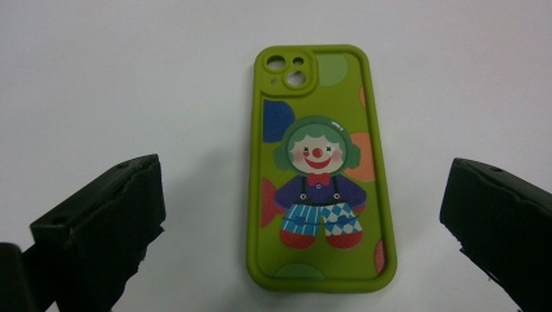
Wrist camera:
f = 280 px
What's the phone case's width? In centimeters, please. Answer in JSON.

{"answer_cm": 7.4}

